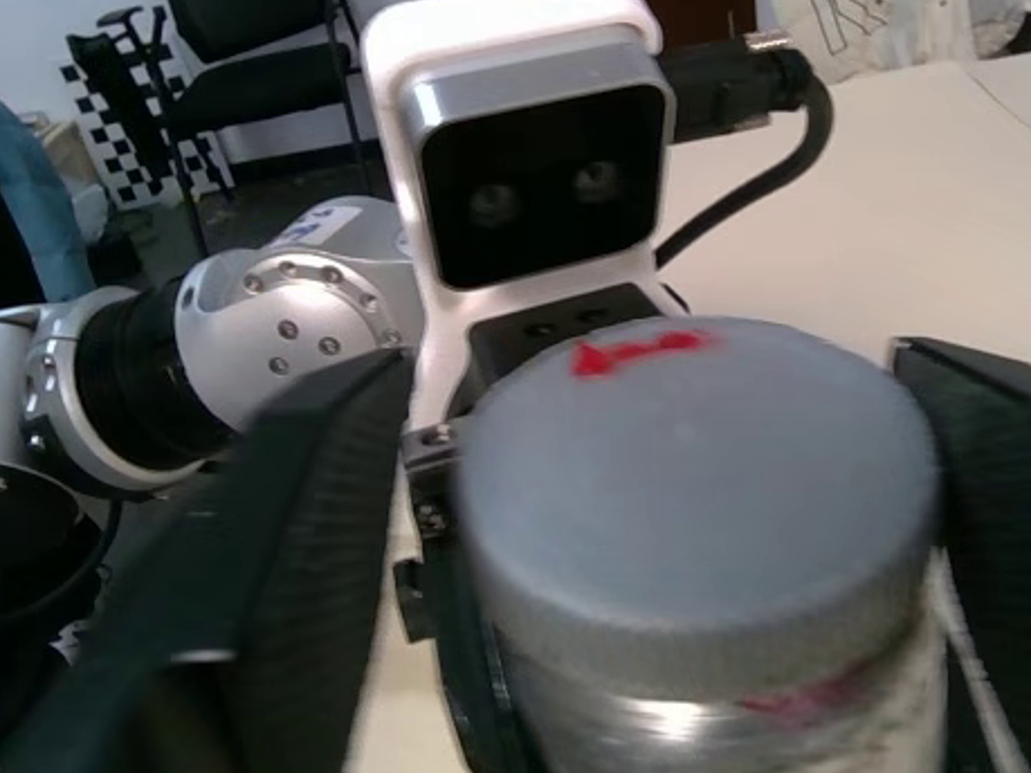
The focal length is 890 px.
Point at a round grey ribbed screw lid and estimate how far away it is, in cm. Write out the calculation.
Location: (699, 497)
Opposite edges: (459, 510), (935, 510)
Span in the image = 935 - 459 = 476 px
True span ≈ 4.5 cm
Depth = focal length · true span / span in the image = 890 · 4.5 / 476 = 8.4 cm
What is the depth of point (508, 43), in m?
0.135
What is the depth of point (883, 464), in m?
0.082
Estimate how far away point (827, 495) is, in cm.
8.0
